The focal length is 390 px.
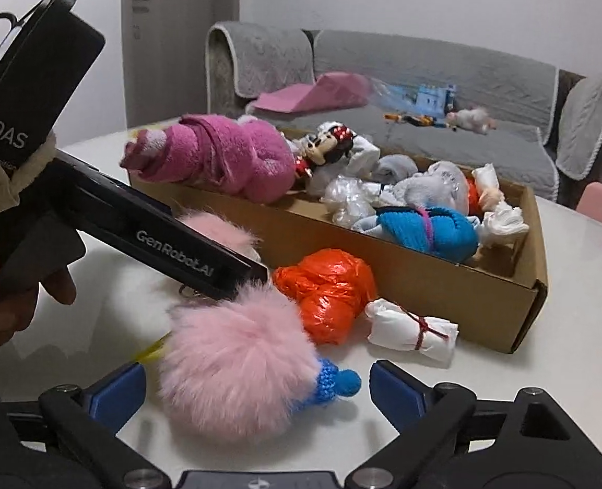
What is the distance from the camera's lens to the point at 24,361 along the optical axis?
16.9 cm

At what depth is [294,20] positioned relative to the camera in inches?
74.72

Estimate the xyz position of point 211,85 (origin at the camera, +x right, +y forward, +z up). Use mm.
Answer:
(-367, 1548, 689)

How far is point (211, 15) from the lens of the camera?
1955 mm

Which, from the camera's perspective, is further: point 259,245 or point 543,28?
point 543,28

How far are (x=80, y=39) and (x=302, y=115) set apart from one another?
4.378 ft

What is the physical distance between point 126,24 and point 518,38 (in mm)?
1753

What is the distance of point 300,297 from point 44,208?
0.431 feet

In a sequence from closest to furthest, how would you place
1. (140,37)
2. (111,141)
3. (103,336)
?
1. (103,336)
2. (111,141)
3. (140,37)

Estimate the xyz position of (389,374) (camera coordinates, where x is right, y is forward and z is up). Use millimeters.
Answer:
(29, 120, -42)

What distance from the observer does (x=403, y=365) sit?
0.637 feet

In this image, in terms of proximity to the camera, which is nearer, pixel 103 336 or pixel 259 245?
pixel 103 336

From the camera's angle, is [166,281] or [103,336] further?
[166,281]

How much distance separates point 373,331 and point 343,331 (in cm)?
1.7

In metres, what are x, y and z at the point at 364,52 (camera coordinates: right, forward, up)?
(0.317, 1.677, 0.909)

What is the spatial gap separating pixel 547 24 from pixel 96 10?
195.0 centimetres

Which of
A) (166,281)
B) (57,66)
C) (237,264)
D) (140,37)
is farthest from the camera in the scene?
(140,37)

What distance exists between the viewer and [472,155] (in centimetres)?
108.1

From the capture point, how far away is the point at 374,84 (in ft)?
4.633

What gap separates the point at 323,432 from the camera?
0.155 meters

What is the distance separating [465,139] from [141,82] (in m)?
1.501

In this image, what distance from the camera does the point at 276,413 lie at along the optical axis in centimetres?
13.4

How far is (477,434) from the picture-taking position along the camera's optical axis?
0.279ft
